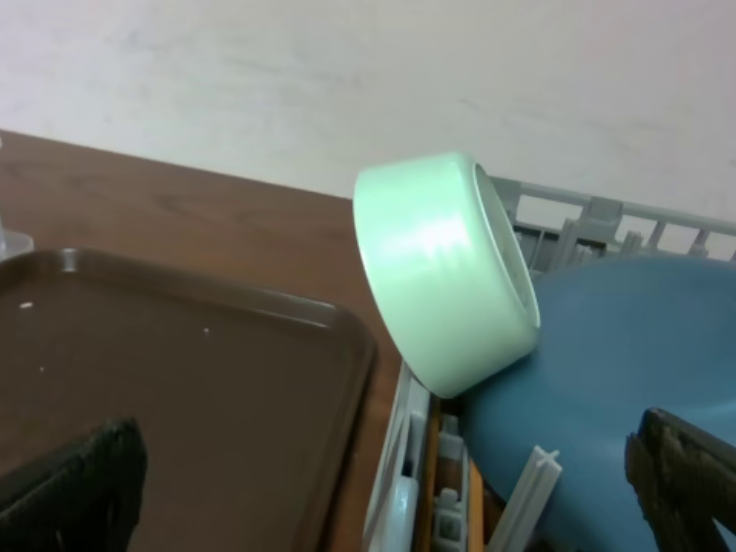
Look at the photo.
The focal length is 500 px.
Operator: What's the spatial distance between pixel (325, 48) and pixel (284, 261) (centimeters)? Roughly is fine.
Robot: Looks like 25 centimeters.
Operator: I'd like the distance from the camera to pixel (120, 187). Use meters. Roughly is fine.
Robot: That's 0.56 meters.
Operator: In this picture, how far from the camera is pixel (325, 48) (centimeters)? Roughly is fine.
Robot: 54 centimeters or so.
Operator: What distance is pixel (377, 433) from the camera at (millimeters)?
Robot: Roughly 312 millimeters.
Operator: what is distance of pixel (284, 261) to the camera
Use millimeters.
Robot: Its depth is about 475 millimeters.
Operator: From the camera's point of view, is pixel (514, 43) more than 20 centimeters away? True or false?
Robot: True.
